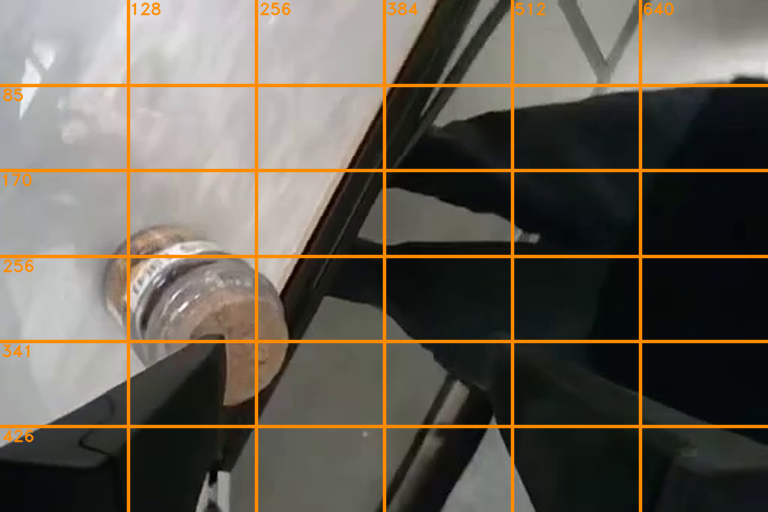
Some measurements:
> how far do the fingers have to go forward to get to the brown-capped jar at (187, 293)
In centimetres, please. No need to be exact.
3cm
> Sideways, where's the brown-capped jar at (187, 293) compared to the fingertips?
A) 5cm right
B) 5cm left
B)
